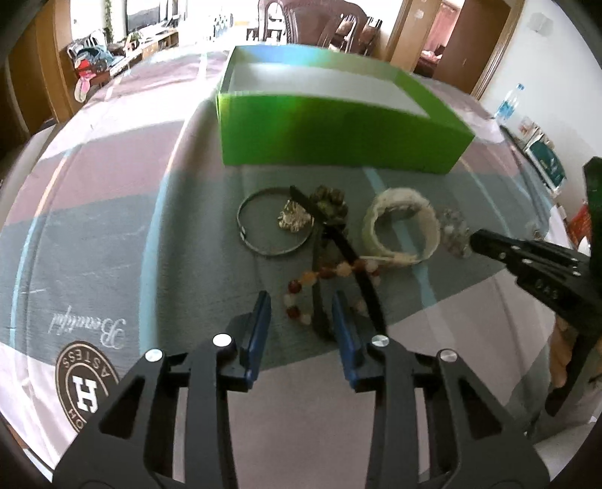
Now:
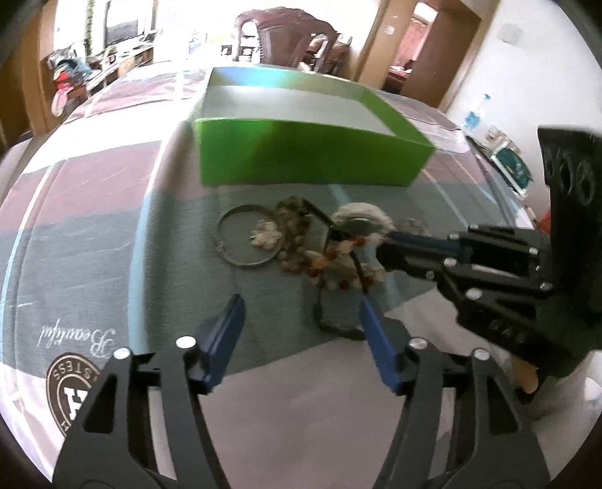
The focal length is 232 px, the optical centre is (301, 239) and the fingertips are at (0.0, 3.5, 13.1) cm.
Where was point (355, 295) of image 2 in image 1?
[387, 291]
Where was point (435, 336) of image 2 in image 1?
[460, 339]
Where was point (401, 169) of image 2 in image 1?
[439, 156]
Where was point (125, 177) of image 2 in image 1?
[143, 159]
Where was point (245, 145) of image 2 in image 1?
[271, 123]
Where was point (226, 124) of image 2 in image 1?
[251, 101]
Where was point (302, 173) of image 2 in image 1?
[334, 155]
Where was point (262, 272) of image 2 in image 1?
[287, 261]
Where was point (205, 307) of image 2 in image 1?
[225, 299]
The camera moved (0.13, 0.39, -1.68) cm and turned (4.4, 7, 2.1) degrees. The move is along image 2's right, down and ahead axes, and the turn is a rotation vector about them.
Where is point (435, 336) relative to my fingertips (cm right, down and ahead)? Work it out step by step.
Same point in image 1: (460, 339)
Lens distortion: too large to triangulate
Estimated depth ≈ 17.3 cm
Right of the camera ≈ 12.2 cm
Down from the camera ≈ 8.8 cm
Offset = (right, down, depth) - fingertips = (12.2, 8.8, 17.3) - (0.0, 3.5, 13.1) = (12.2, 5.3, 4.2) cm
Between the fingers? no
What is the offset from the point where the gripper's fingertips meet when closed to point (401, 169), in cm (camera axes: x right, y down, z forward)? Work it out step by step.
Same point in image 1: (439, 156)
Lens distortion: too large to triangulate
Estimated depth ≈ 26.4 cm
Right of the camera ≈ 12.7 cm
Down from the camera ≈ -8.8 cm
Offset = (right, down, depth) - fingertips = (12.7, -8.8, 26.4) - (0.0, 3.5, 13.1) = (12.7, -12.3, 13.3) cm
Between the fingers? no
